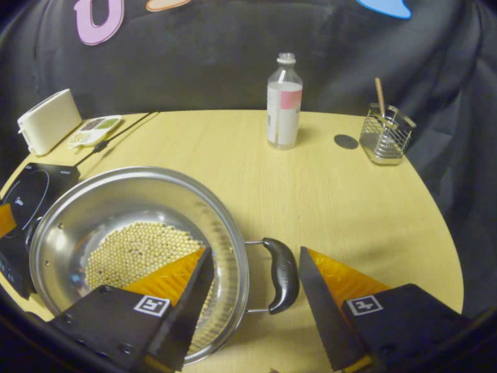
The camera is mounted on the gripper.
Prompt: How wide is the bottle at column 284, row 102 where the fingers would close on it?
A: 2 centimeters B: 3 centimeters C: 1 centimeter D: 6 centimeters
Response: D

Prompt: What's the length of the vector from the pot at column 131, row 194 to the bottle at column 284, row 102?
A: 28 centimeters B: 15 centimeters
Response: A

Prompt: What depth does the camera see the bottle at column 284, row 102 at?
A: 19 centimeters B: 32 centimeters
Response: B

